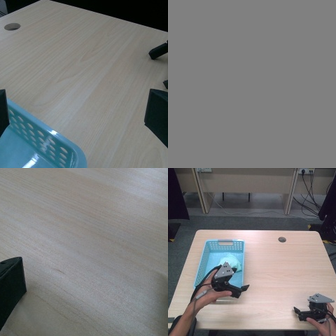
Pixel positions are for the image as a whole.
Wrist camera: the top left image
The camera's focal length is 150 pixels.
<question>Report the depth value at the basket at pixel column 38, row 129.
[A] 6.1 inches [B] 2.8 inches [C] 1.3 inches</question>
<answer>A</answer>
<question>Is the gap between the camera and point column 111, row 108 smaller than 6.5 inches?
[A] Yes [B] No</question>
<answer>B</answer>
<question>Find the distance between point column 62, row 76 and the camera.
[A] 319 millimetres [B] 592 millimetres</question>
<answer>A</answer>
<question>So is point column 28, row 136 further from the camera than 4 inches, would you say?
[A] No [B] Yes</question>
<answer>B</answer>
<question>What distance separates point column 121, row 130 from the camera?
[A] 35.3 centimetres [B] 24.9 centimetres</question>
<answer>B</answer>
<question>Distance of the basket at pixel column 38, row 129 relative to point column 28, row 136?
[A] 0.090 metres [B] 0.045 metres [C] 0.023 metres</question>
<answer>B</answer>
